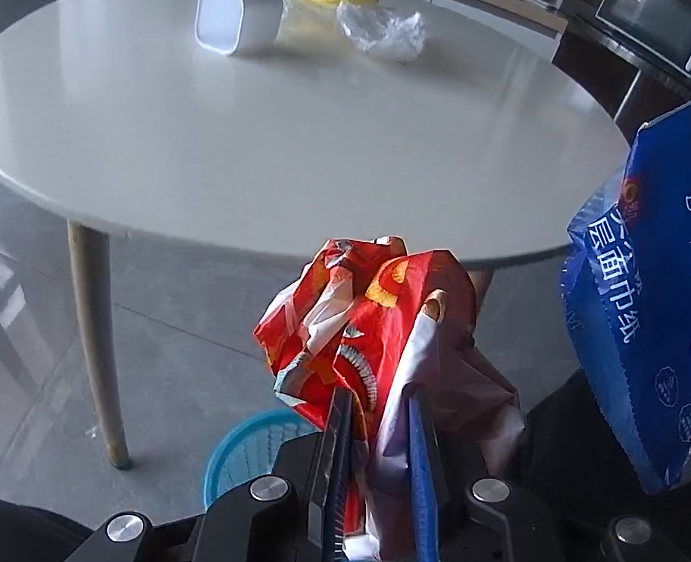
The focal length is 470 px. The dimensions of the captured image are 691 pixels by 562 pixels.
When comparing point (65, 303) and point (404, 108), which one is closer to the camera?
point (404, 108)

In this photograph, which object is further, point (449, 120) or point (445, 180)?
point (449, 120)

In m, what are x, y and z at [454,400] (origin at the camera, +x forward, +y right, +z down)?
(0.124, 0.030, 0.033)

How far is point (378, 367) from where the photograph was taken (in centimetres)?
12.9

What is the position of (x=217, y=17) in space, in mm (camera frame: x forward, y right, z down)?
(348, -114, -229)

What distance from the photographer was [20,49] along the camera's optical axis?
1.114ft

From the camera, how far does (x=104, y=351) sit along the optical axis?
518 mm

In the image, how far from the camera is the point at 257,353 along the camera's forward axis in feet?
3.378

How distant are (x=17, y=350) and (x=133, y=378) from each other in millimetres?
317

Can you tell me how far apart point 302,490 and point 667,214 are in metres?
0.180

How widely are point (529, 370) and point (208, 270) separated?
2.881 feet

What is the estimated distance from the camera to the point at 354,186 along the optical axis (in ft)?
0.844

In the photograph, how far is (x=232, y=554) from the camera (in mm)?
66

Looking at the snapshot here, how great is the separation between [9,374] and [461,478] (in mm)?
1105

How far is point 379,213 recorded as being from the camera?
0.244 metres

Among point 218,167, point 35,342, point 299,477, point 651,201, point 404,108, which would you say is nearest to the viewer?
point 299,477

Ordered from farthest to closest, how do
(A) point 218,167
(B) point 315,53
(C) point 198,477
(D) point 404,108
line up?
1. (C) point 198,477
2. (B) point 315,53
3. (D) point 404,108
4. (A) point 218,167

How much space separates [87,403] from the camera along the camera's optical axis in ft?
2.792

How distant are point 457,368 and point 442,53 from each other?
1.566ft

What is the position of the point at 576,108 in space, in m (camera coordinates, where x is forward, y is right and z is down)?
(0.480, 0.272, -0.209)

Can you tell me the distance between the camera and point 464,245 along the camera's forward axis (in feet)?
0.784

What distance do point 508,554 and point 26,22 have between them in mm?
646
